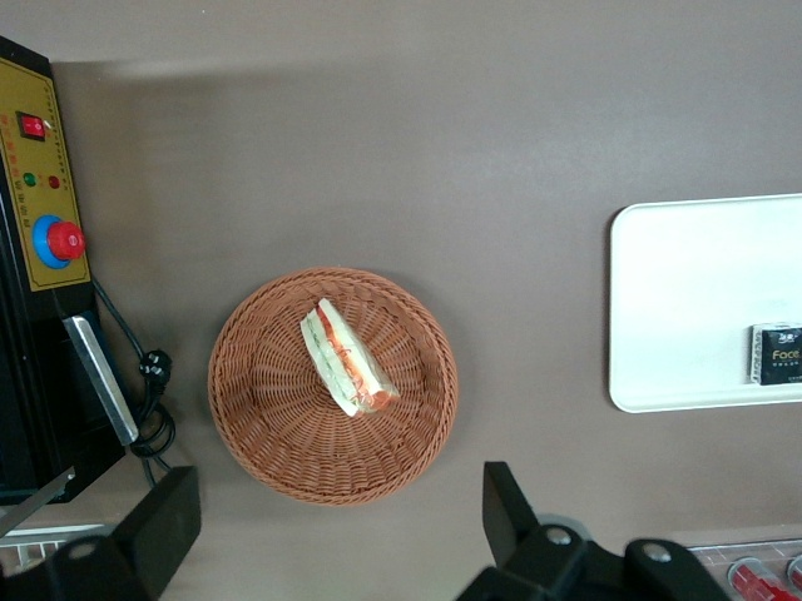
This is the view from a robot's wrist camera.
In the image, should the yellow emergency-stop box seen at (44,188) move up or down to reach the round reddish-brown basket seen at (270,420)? down
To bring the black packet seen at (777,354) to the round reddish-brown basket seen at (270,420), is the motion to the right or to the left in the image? left
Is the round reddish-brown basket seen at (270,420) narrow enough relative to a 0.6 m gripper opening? yes
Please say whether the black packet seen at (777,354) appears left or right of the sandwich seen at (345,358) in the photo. right
